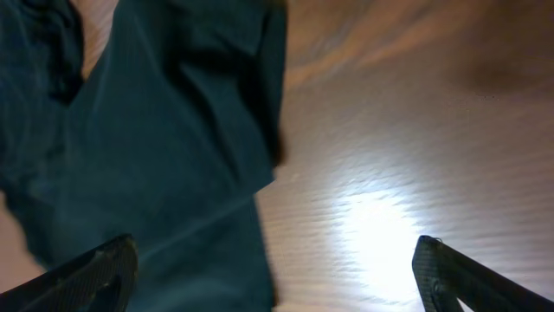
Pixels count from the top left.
> How far would the fingers have to move in a straight line to touch the dark cloth at (139, 148)?
(A) 317 mm (B) 223 mm (C) 452 mm (D) 156 mm
(B) 223 mm
